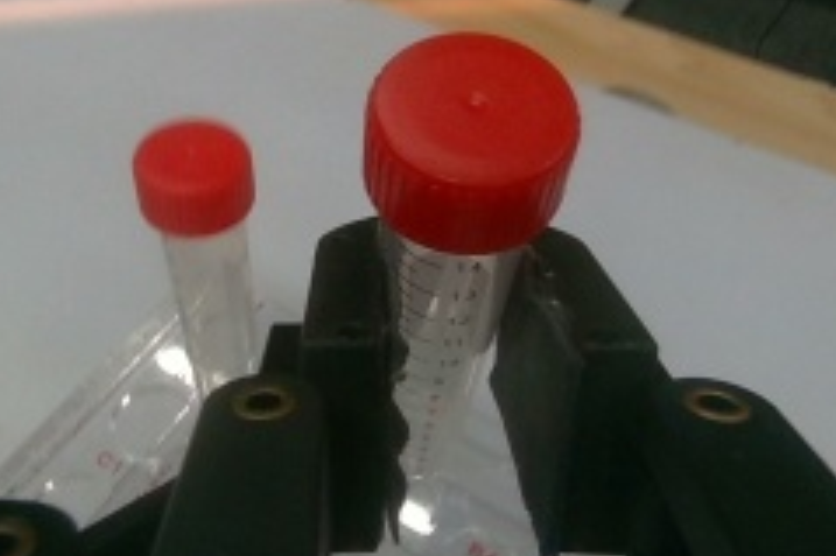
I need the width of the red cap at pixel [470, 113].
about 1.6 cm
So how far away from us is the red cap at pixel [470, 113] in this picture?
about 5.9 cm
